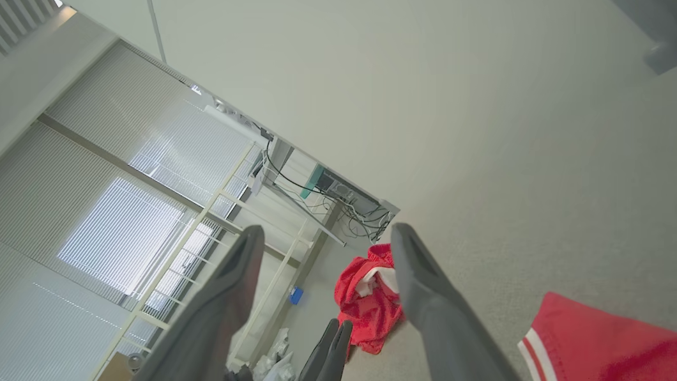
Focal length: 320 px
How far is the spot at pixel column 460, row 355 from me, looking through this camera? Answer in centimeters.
6.5 centimeters
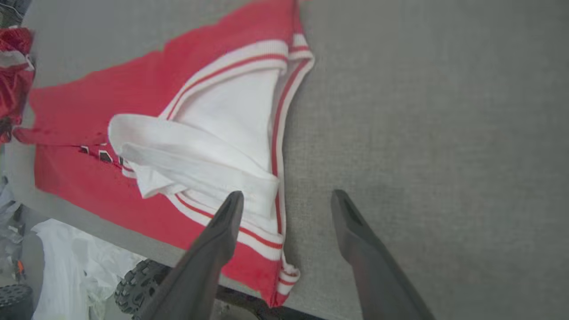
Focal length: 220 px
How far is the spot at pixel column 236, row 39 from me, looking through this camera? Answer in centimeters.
12.5 centimeters
